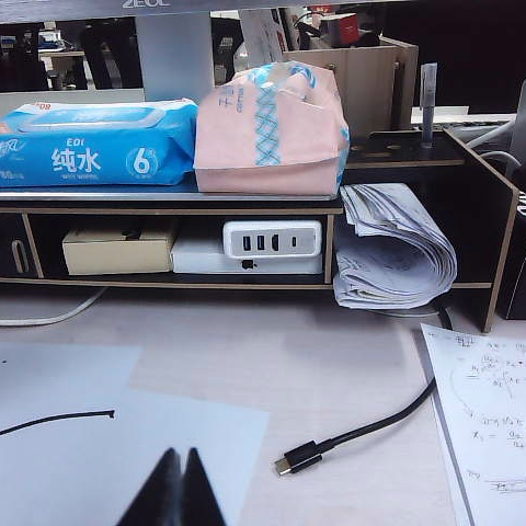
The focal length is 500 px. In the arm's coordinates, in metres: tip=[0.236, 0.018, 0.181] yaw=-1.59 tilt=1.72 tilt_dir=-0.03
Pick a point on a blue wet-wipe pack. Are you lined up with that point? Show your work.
Blue wet-wipe pack: pixel (136, 143)
Going straight down, the gripper lands: below the image
Error right in the image ≈ -0.070 m
Error up in the image ≈ 0.312 m
Image right, in the arm's axes = (cos(yaw), sin(yaw)) = (cos(-1.59), sin(-1.59)) = (-0.019, -1.000)
Image up, in the arm's axes = (-sin(yaw), cos(yaw)) = (1.000, -0.019)
Move = error right × image right + error up × image up = -0.070 × (-0.019, -1.000) + 0.312 × (1.000, -0.019) = (0.313, 0.064) m
Target = tip + move = (0.236, 0.018) + (0.313, 0.064) = (0.549, 0.082) m
Length of the move = √(0.313² + 0.064²) = 0.319 m
Lined up (within 0.02 m)? 0.319 ≥ 0.02, so no
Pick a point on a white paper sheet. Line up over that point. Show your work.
White paper sheet: pixel (64, 471)
Going straight down, the gripper lands: below the image
Error right in the image ≈ -0.103 m
Error up in the image ≈ 0.151 m
Image right, in the arm's axes = (cos(yaw), sin(yaw)) = (cos(-1.59), sin(-1.59)) = (-0.019, -1.000)
Image up, in the arm's axes = (-sin(yaw), cos(yaw)) = (1.000, -0.019)
Move = error right × image right + error up × image up = -0.103 × (-0.019, -1.000) + 0.151 × (1.000, -0.019) = (0.153, 0.100) m
Target = tip + move = (0.236, 0.018) + (0.153, 0.100) = (0.389, 0.118) m
Length of the move = √(0.153² + 0.100²) = 0.183 m
Lined up already (within 0.02 m)? 0.183 ≥ 0.02, so no
